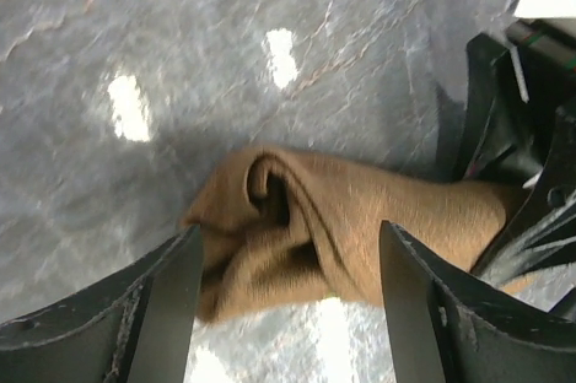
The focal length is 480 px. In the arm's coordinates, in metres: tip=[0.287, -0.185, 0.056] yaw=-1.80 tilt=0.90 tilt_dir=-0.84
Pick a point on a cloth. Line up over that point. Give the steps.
Cloth: at (290, 220)
Going straight down, the gripper lands at: (232, 212)
Offset right in the image ~ 0.019 m
Offset up in the image ~ -0.004 m
Image right, in the arm's axes = (cos(yaw), sin(yaw)) = (cos(-1.80), sin(-1.80)) = (-0.227, -0.974)
Image up, in the arm's axes = (-sin(yaw), cos(yaw)) = (0.974, -0.227)
Move = offset right * image right + offset up * image up = 0.019 * (-0.227, -0.974) + (-0.004) * (0.974, -0.227) = (-0.008, -0.018) m
Target = tip + move = (0.287, -0.185) + (-0.008, -0.018) = (0.279, -0.203) m
Distance to move = sqrt((-0.008)**2 + (-0.018)**2) = 0.01970 m
Lined up already (within 0.02 m)? 0.01970 < 0.02, so yes
